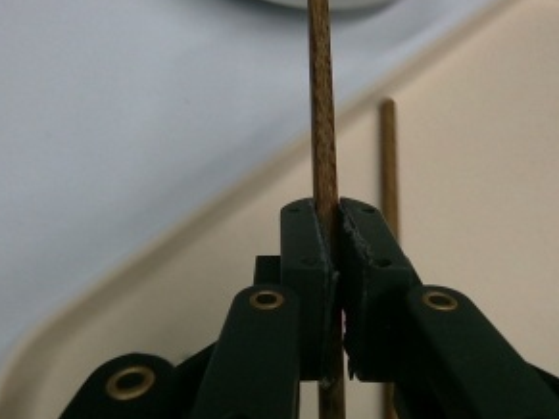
Operator: What's the z-distance of the point at (413, 6) from the camera?
[A] 0.256 m [B] 0.145 m [C] 0.083 m
Robot: A
Operator: distance camera the point at (467, 72)
[A] 0.424 m [B] 1.468 m [C] 0.789 m [D] 0.228 m
Robot: D
Operator: camera to the point at (323, 306) longer than camera to the point at (427, 108)?
[A] Yes [B] No
Robot: B
Operator: From where this photo was taken, how far away is the point at (427, 283)?
[A] 0.386 m [B] 0.170 m [C] 0.582 m [D] 0.256 m
Robot: B
Operator: Where along the depth axis is the point at (379, 368), counting from the camera?
[A] 0.151 m [B] 0.074 m [C] 0.037 m [D] 0.018 m
Robot: B
